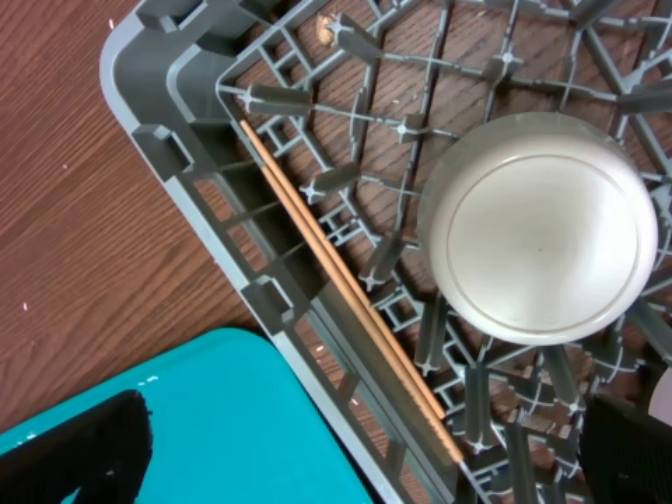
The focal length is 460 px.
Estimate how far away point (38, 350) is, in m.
0.419
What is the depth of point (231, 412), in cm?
38.3
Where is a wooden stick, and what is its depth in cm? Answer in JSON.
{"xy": [322, 249], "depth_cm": 30.3}
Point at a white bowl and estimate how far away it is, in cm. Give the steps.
Location: (538, 224)
Edge pixels: (433, 271), (644, 186)
Size in pixels = √((644 - 433)² + (271 - 186)²) = 227 px
Actual size ≈ 9.6 cm
Distance from the camera = focal length · actual size / size in pixels = 460 · 9.6 / 227 = 19.5 cm
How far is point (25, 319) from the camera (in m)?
0.413
